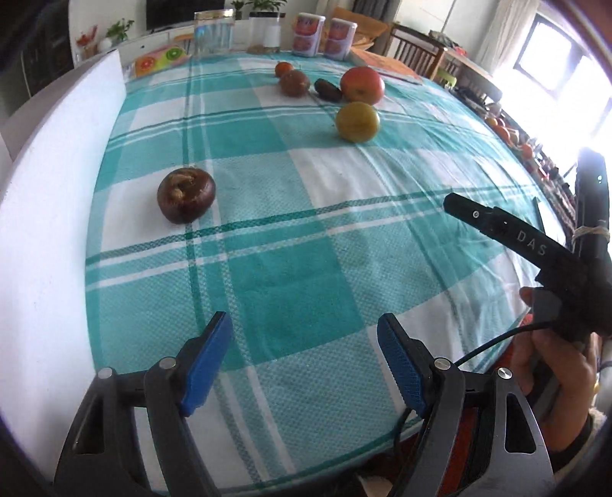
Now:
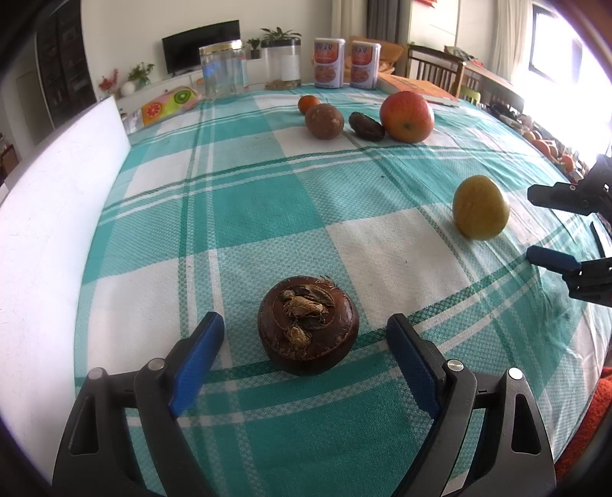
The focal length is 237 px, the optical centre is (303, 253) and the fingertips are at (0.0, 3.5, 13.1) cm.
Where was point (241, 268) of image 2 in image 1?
[228, 170]
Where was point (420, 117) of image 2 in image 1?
[372, 87]
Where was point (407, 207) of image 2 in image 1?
[348, 146]
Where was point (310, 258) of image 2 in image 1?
[275, 166]
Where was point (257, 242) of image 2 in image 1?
[240, 156]
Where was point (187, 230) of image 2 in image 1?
[188, 149]
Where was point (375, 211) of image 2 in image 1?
[323, 145]
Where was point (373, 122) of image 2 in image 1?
[334, 88]
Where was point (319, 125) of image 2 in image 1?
[290, 86]
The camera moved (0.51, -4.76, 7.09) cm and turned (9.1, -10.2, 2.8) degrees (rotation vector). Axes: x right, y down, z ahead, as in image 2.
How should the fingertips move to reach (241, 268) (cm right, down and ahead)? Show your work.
In image 1: (228, 170)
Lens distortion: too large to triangulate
Depth ≈ 13.8 cm
Right of the camera = (x - centre x) · depth / focal length = (241 - 303) · 13.8 / 237 = -3.6 cm
Down from the camera = (y - centre y) · depth / focal length = (268 - 253) · 13.8 / 237 = 0.9 cm
Offset = (right, down, depth) - fingertips = (-3.6, 0.9, 13.8) - (0.0, 3.5, 13.1) = (-3.6, -2.6, 0.7) cm
Between the fingers? no
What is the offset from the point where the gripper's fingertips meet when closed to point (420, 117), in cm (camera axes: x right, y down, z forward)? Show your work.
In image 1: (372, 87)
Lens distortion: too large to triangulate
Depth ≈ 20.9 cm
Right of the camera ≈ 13.2 cm
Down from the camera ≈ -15.3 cm
Offset = (right, down, depth) - fingertips = (13.2, -15.3, 20.9) - (0.0, 3.5, 13.1) = (13.2, -18.8, 7.8) cm
Between the fingers? no
